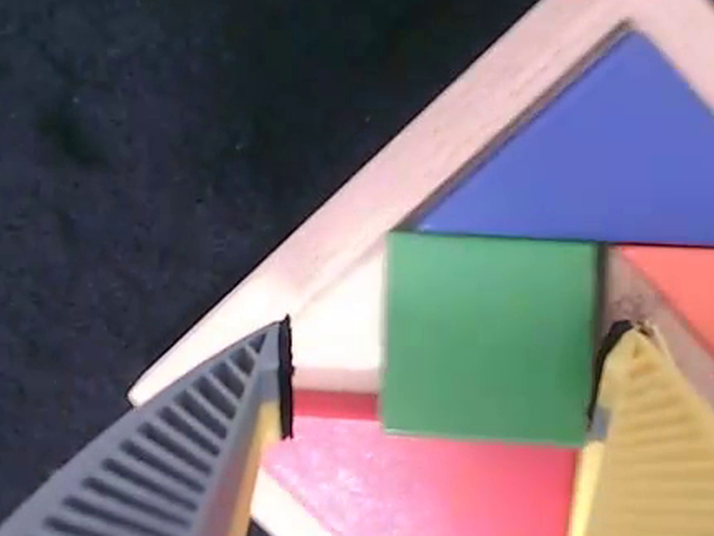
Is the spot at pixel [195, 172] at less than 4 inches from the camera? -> no
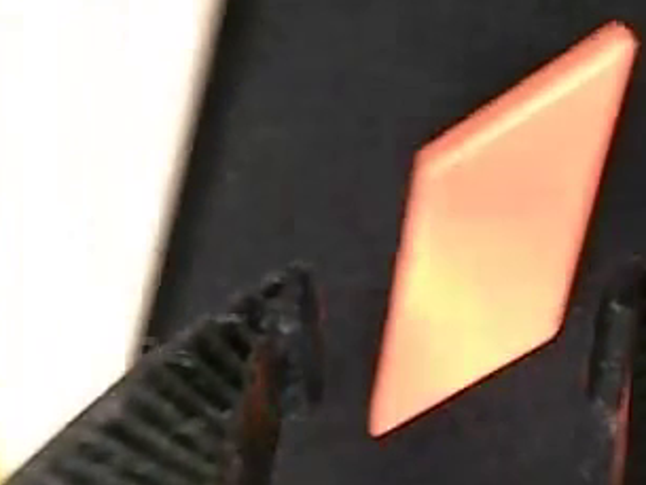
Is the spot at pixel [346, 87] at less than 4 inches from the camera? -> no
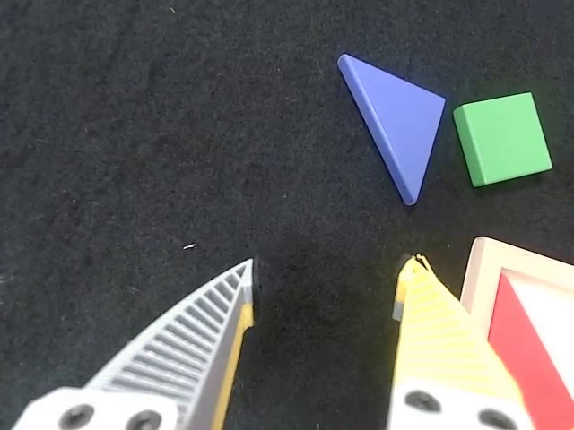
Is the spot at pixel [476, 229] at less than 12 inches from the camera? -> yes
